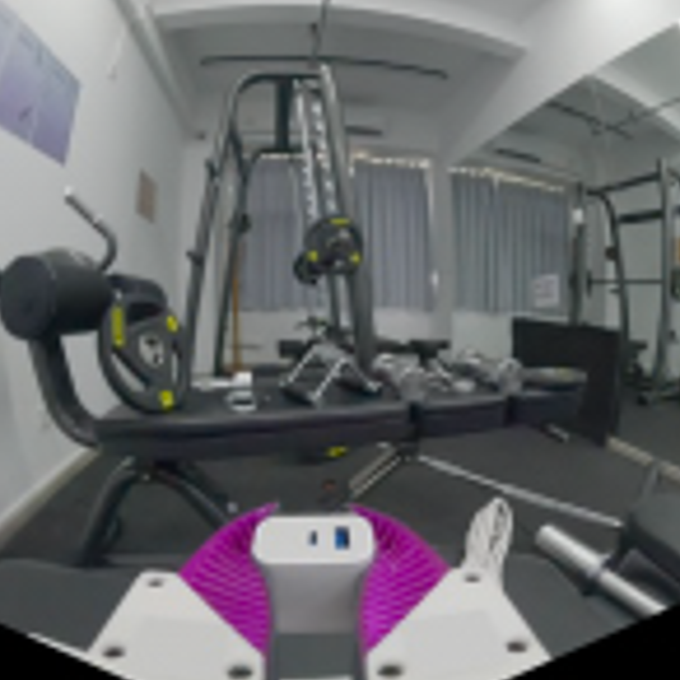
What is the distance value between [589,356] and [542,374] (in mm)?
1673

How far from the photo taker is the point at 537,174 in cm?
461.7

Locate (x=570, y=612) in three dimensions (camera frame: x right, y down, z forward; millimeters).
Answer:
(234, 264, 280)

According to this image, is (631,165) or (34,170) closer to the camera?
(34,170)

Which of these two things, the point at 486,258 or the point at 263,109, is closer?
the point at 263,109

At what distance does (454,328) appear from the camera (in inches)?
183.62

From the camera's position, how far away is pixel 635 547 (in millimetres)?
391

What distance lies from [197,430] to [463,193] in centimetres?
464.3

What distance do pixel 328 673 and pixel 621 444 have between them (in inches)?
92.89

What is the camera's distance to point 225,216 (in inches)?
149.00

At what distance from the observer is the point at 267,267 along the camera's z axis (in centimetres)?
432.3

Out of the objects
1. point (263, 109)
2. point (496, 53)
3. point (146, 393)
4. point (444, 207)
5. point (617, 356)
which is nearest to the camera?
point (146, 393)

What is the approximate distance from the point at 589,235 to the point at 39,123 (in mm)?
5293

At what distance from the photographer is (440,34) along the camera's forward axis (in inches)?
92.96

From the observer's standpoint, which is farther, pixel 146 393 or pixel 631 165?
pixel 631 165

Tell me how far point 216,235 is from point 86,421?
3268mm

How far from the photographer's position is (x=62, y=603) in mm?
262

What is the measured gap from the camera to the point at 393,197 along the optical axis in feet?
14.706

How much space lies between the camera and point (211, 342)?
3.872 meters

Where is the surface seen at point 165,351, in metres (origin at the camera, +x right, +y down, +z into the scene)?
(-0.370, 0.023, 0.813)

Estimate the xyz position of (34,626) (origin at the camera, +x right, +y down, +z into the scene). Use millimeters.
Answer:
(-278, 264, 214)

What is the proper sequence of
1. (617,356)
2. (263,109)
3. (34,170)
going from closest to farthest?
(34,170) → (617,356) → (263,109)

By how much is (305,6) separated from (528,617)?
3.149m
